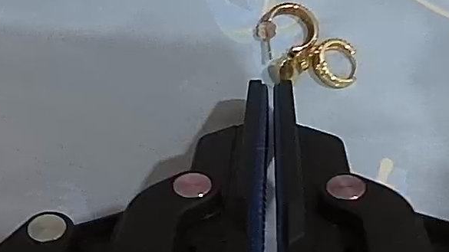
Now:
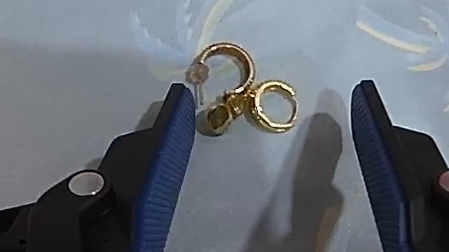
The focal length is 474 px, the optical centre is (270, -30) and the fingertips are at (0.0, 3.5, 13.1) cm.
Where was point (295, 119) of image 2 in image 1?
[355, 75]
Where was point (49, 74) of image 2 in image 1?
[120, 31]
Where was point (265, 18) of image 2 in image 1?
out of view
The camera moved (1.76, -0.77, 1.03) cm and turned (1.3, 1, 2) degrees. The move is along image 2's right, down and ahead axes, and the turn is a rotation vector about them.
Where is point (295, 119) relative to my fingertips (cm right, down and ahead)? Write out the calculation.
In image 1: (355, 75)
Lens distortion: small
Without the rotation = (355, 75) rotated by (-1.3, -1, -2) degrees = (351, 83)
Disparity in x = 351 − 295 = 56 px
Pixels from centre = 351 − 270 = 81 px
Depth = (focal length × move right − pixels from centre × move ahead) / disparity = (474 × 1.76 − 81 × 1.03) / 56 = (834.24 − 83.43) / 56 = 750.81 / 56 = 13.4 cm
Right of the camera ≈ 0.7 cm
Down from the camera ≈ 4.4 cm
From the fingertips = (right, down, depth) − fingertips = (0.7, 4.4, 13.4) − (0.0, 3.5, 13.1) = (0.7, 0.9, 0.3) cm
Between the fingers? yes
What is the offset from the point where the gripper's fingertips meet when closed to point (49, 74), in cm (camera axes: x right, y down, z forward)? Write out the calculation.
In image 1: (120, 31)
Lens distortion: too large to triangulate
Estimated depth ≈ 12.4 cm
Right of the camera ≈ -6.4 cm
Down from the camera ≈ 3.0 cm
From the fingertips = (right, down, depth) − fingertips = (-6.4, 3.0, 12.4) − (0.0, 3.5, 13.1) = (-6.4, -0.5, -0.7) cm
Between the fingers? no
